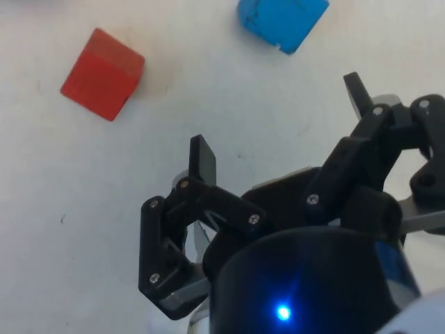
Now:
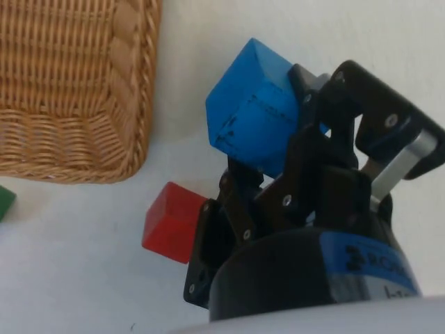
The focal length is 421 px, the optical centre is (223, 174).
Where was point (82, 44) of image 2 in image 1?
out of view
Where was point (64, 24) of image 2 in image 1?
out of view
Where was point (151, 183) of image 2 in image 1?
[77, 29]
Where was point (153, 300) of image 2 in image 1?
[85, 185]
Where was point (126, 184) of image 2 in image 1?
[49, 27]
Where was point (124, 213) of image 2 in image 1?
[47, 67]
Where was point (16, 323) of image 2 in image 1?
out of view
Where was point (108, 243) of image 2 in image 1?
[32, 106]
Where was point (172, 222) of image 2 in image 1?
[93, 60]
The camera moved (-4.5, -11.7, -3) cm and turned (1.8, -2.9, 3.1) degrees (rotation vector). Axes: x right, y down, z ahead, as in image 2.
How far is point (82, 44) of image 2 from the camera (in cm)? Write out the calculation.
In image 1: out of view, so can't triangulate
Estimated depth ≈ 31.4 cm
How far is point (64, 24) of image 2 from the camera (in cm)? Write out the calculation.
In image 1: out of view, so can't triangulate
Estimated depth ≈ 30.6 cm
